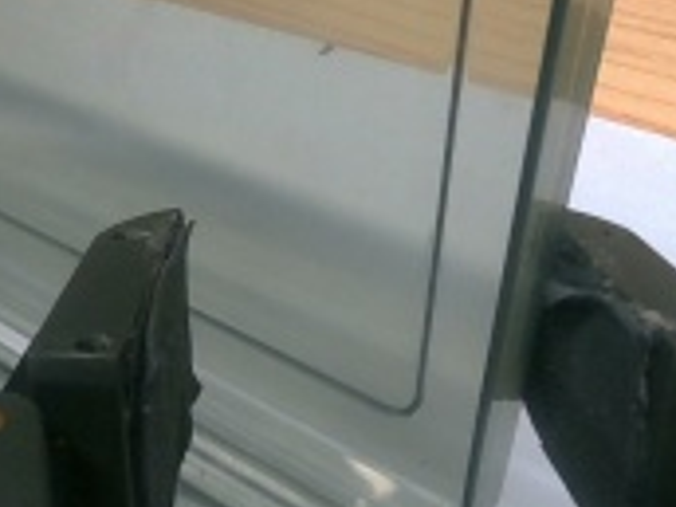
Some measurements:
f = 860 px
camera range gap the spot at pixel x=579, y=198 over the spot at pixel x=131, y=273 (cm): 9
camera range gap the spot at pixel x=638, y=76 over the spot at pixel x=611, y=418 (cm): 13
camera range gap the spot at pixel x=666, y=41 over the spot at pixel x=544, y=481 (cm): 6
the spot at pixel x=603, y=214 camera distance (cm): 17
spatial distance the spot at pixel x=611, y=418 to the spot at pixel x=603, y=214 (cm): 10
